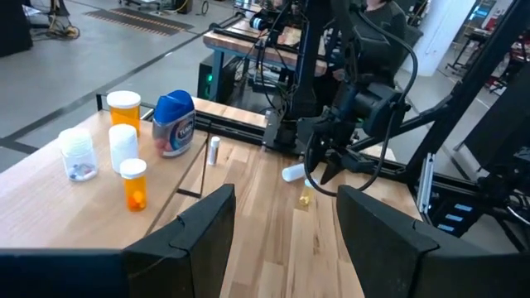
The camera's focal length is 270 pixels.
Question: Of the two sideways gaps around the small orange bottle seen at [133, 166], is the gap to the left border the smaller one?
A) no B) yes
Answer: B) yes

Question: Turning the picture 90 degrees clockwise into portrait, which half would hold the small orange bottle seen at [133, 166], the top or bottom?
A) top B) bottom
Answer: A) top

